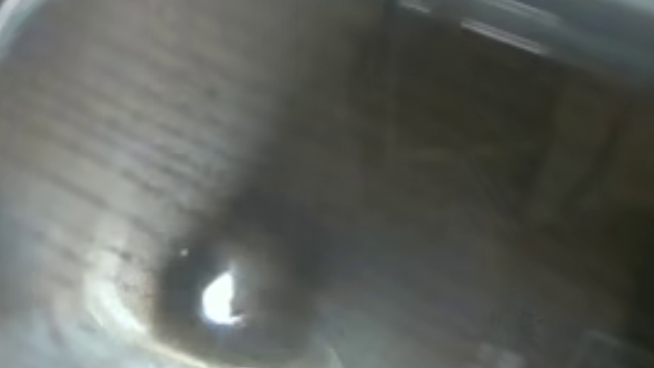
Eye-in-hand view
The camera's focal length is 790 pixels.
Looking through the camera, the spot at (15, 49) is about 12cm away.
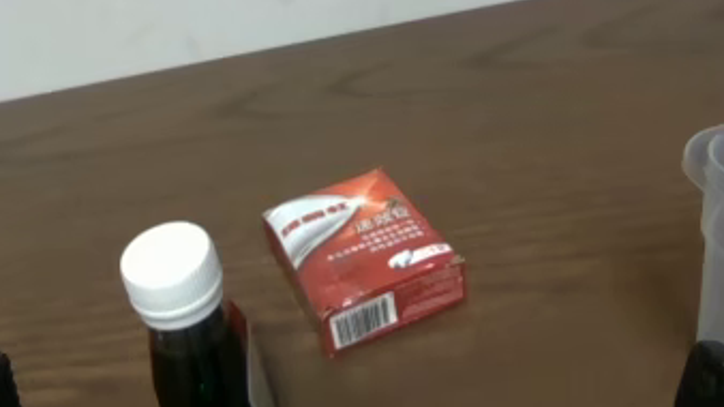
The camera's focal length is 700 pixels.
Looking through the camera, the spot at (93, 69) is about 59cm away.
